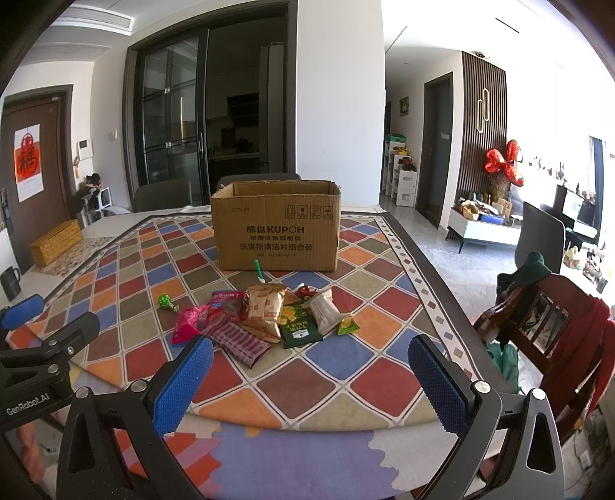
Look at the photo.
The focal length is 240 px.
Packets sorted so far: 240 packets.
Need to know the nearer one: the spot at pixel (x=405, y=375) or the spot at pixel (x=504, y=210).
spot at pixel (x=405, y=375)
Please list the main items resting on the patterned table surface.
A carton and several snack packets.
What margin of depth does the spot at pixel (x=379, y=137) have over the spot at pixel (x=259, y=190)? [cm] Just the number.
88.5
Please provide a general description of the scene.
The photo shows a home interior with a table covered in a colourful diamond pattern, on which a brown box and a group of snack packets rest. Robotic gripper parts with blue pads are visible in the foreground. Behind the table are chairs, a dark-framed glass sliding door and a bright living area with red balloons.
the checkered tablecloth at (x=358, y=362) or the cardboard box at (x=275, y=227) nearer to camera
checkered tablecloth
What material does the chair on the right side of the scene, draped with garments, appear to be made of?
Wood.
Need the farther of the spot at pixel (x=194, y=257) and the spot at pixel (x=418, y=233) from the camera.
spot at pixel (x=418, y=233)
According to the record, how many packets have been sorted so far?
240 packets.
